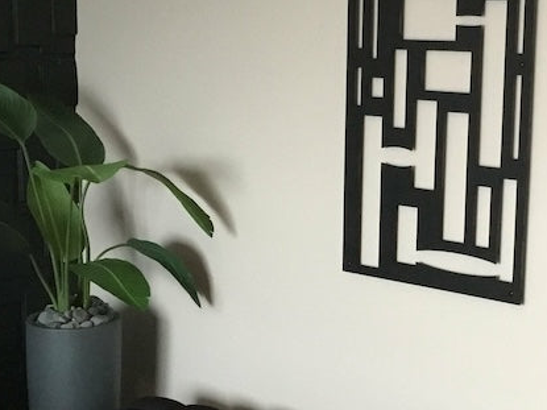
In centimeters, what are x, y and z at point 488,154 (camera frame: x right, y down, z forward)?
(48, -11, 250)

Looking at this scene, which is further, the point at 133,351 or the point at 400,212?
the point at 133,351

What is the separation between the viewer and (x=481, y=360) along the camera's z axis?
2.58m

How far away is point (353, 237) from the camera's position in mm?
2787

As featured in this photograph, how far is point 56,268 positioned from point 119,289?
28 centimetres

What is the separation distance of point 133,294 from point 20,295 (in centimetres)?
60

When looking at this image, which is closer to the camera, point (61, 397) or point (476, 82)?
point (476, 82)

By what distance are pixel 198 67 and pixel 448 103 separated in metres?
0.85

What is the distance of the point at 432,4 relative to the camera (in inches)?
101

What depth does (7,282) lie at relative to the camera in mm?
3341

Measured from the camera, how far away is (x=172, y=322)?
10.9ft

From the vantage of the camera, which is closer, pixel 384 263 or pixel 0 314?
pixel 384 263

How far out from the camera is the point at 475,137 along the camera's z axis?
2.51 m

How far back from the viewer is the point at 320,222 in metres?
2.87

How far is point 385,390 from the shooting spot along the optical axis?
9.13 feet

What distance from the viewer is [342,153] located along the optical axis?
2807 mm

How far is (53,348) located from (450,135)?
4.01ft

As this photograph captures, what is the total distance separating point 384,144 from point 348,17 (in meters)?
0.32

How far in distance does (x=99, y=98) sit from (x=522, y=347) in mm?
1554

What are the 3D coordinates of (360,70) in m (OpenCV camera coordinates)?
(0.21, -0.33, 2.72)

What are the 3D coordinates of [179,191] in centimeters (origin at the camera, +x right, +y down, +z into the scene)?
(-23, -3, 289)
